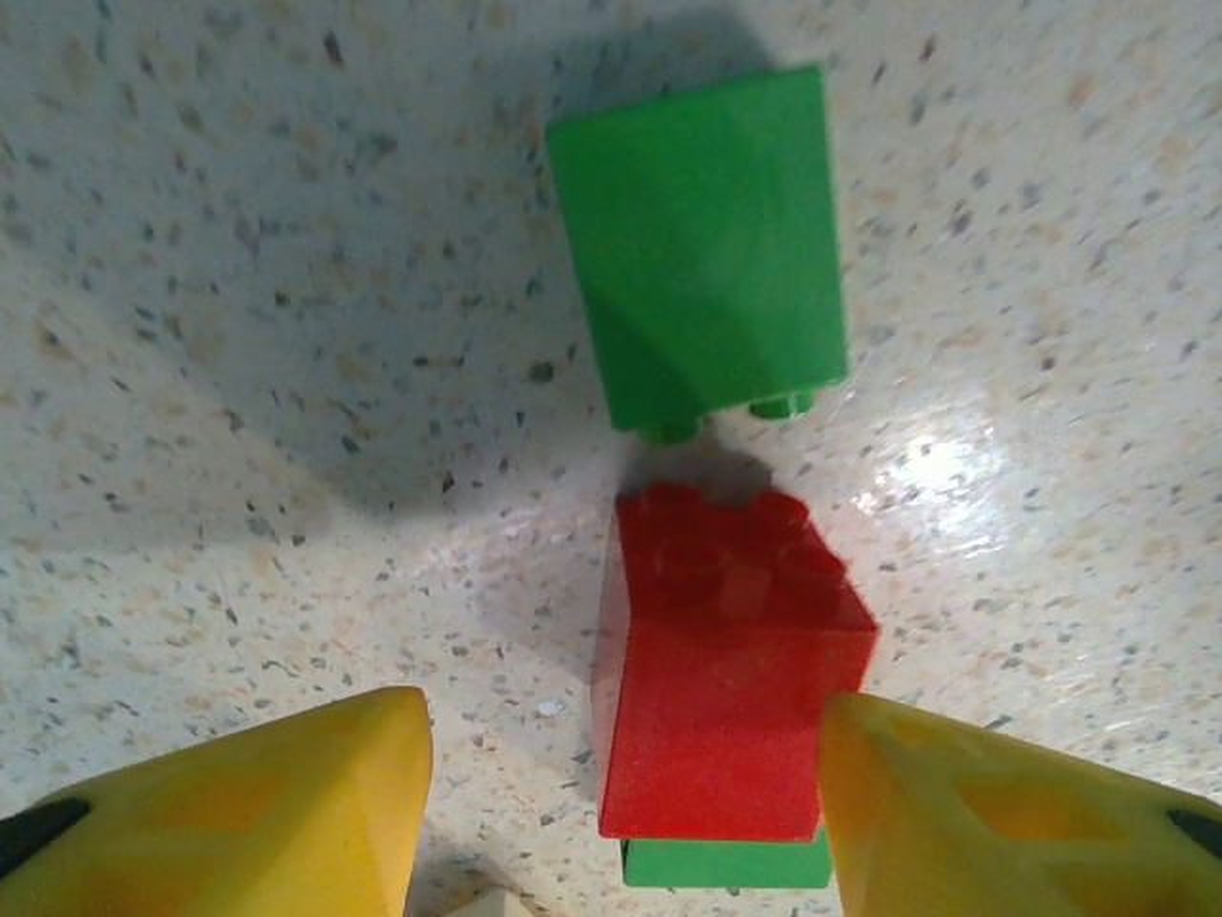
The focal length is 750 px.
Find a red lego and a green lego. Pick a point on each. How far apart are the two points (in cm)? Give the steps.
Red lego: pixel (736, 625), depth ≈ 9.1 cm
Green lego: pixel (697, 205), depth ≈ 8.6 cm
Difference in the image plane ≈ 5.0 cm
Depth difference = 9.1 - 8.6 = 0.5 cm
Distance = √(difference in the image plane² + depth difference²) = √(5.0² + 0.5²) = 5.0 cm
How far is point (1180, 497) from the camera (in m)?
0.124
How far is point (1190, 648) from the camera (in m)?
0.137
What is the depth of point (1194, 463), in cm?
12.1
